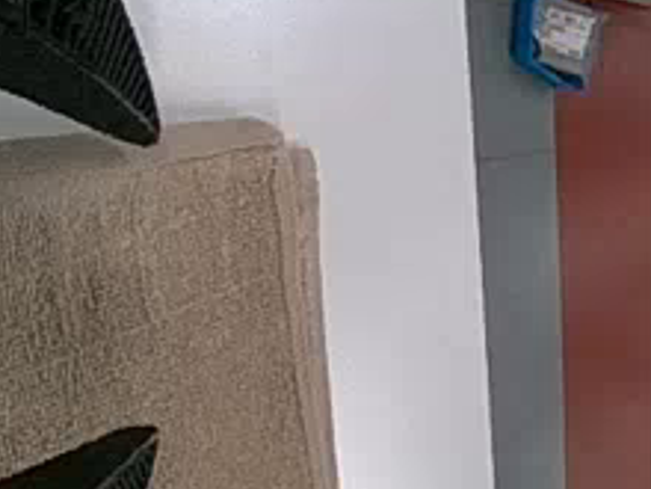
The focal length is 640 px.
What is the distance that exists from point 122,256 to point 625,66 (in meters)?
2.478

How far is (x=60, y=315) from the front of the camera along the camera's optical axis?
217mm

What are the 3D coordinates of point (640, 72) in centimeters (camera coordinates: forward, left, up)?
(238.2, -121.5, 66.6)

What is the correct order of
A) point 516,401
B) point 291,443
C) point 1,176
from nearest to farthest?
point 1,176 < point 291,443 < point 516,401

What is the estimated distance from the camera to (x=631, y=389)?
2.504 m

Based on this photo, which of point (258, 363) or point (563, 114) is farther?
point (563, 114)

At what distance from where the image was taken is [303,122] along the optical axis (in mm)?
274

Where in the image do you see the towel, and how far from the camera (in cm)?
(205, 333), 25.0 cm

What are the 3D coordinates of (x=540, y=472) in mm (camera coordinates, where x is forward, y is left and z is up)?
(2020, -712, -758)

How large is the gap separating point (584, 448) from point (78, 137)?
2398mm

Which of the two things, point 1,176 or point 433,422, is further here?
point 433,422

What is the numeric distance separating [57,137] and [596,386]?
2.400 meters

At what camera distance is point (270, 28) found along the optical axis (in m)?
0.261

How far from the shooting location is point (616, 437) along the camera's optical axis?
7.988ft

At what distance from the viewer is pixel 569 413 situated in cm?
214.2

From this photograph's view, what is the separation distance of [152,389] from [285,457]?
0.236ft

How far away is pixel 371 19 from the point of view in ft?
0.967

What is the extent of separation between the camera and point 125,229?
9.03 inches
